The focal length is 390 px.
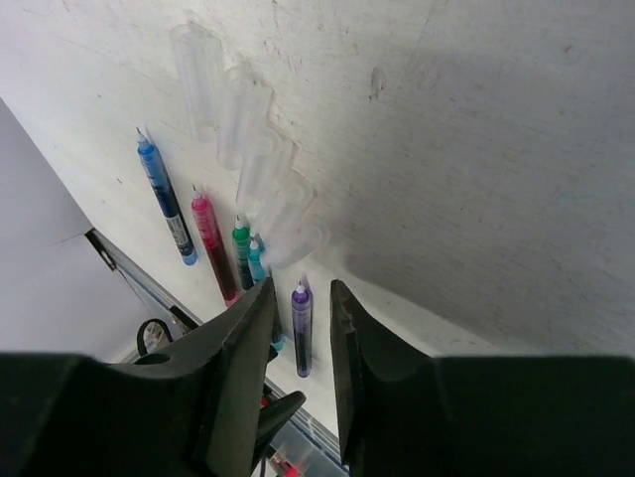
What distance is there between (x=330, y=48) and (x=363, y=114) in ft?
0.058

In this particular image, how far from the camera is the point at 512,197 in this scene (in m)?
0.086

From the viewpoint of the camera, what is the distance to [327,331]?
211 mm

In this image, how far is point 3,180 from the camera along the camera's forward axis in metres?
0.516

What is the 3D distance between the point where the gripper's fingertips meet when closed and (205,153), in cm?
7.6

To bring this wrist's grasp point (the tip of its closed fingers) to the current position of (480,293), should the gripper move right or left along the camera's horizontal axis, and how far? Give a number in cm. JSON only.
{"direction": "right", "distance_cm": 5.3}

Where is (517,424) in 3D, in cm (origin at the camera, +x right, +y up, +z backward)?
(1.6, -1.5, -3.1)

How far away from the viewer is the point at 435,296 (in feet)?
0.418

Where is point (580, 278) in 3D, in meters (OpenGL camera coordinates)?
(0.060, -0.008, -0.087)

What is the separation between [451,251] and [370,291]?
0.051m

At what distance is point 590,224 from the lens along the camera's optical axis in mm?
78

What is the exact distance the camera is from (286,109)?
0.118m

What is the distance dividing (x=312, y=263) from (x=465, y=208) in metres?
0.087

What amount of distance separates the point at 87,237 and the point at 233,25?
65.2 cm

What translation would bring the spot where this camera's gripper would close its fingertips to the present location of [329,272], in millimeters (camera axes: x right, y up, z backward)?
(12, 4, -17)

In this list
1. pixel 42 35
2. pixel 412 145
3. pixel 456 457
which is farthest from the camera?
pixel 42 35

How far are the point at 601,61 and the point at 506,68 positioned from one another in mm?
14

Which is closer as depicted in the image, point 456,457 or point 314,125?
point 456,457

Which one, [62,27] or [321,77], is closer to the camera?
[321,77]

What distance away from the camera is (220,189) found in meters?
0.187

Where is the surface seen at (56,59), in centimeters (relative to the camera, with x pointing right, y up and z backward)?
(-15.5, 11.0, -22.8)

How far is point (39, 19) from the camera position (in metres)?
0.207

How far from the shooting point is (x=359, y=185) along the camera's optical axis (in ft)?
0.386

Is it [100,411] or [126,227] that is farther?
[126,227]

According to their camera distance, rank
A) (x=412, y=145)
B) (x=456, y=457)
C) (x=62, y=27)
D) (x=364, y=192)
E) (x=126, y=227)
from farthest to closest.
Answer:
(x=126, y=227) → (x=62, y=27) → (x=364, y=192) → (x=412, y=145) → (x=456, y=457)

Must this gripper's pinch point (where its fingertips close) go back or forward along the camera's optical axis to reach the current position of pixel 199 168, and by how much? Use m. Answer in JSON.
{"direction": "forward", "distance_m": 0.038}

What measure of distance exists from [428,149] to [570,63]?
0.112 feet
